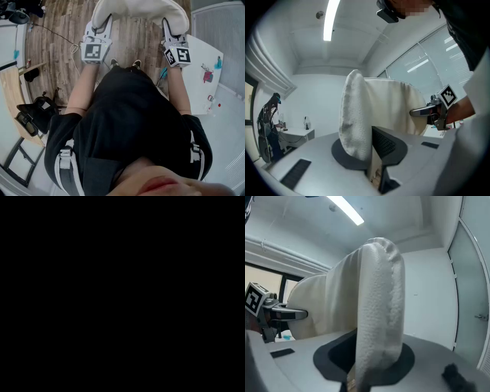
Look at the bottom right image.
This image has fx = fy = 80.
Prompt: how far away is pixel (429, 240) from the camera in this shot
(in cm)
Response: 164.8 centimetres

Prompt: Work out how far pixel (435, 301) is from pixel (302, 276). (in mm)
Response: 3311 millimetres

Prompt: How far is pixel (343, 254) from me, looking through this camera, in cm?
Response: 288.8 centimetres

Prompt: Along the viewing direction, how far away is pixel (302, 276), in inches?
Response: 67.2 inches

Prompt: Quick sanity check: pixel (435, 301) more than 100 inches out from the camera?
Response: No

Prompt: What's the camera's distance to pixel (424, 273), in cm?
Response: 159.8 centimetres

